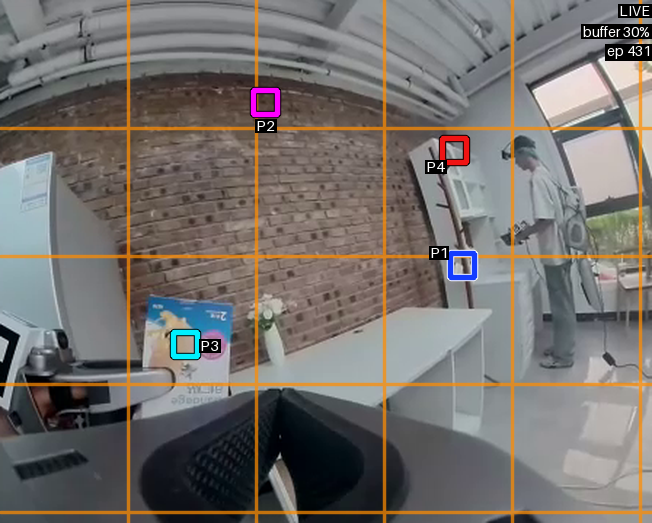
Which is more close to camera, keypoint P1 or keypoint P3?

keypoint P3

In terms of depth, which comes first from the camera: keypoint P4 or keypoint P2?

keypoint P2

